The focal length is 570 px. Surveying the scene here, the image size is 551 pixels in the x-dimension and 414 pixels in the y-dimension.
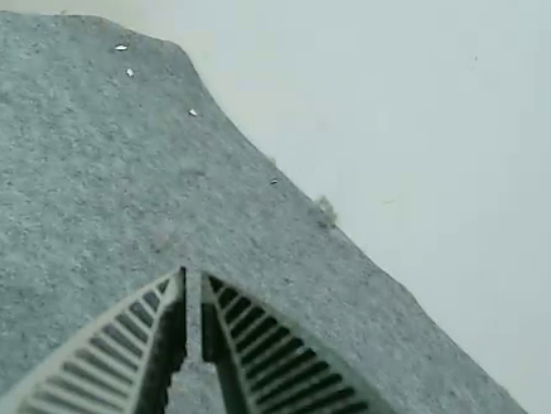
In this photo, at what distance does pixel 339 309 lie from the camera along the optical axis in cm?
34.7

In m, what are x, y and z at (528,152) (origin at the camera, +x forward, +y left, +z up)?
(0.440, -0.191, 0.042)

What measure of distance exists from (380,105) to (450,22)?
0.277 feet

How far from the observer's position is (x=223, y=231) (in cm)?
34.1

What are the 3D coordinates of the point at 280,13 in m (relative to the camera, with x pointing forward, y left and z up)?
(0.499, -0.004, 0.170)

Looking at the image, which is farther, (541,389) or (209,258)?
(541,389)

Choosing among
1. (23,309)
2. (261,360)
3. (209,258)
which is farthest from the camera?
(209,258)

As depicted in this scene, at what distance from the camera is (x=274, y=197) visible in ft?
1.285

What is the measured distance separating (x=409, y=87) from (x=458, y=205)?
0.104m

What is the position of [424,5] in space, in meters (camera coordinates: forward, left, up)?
(0.448, -0.116, 0.156)

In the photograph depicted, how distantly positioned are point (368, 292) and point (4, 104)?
0.249m

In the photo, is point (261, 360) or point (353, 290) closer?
point (261, 360)

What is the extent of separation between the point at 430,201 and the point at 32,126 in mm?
319

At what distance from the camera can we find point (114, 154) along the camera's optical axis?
0.336 meters

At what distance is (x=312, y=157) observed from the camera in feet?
1.706

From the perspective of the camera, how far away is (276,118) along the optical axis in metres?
0.525

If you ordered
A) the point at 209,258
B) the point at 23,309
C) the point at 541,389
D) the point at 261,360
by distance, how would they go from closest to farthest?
the point at 261,360 → the point at 23,309 → the point at 209,258 → the point at 541,389

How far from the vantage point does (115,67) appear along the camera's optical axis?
0.405 metres

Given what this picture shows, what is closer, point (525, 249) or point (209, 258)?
point (209, 258)

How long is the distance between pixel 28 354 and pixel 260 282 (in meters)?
0.140

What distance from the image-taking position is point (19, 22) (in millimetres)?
374

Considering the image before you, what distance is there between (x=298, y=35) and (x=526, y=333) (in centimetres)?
31.0

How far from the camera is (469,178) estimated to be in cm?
46.5
